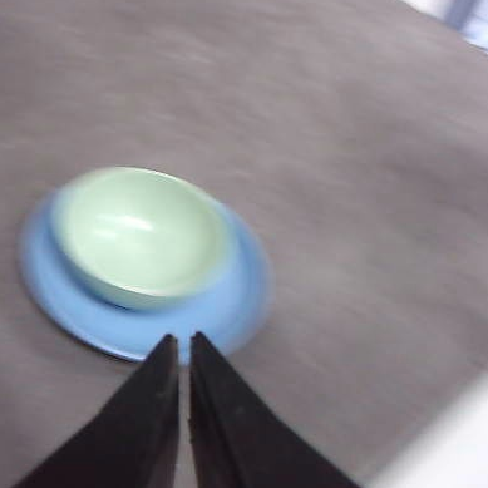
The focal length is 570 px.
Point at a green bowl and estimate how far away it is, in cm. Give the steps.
Position in the image: (141, 232)
Edges: (74, 266), (210, 198)
Apparent size = sqrt((210 - 74)**2 + (266 - 198)**2) = 152 px
Real size ~ 13.3 cm
Depth = focal length * real size / apparent size = 570 * 13.3 / 152 = 49.9 cm
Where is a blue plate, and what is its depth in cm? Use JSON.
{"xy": [227, 312], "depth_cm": 47.5}
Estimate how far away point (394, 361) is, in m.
0.48
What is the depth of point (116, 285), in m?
0.43
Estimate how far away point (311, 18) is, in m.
0.96
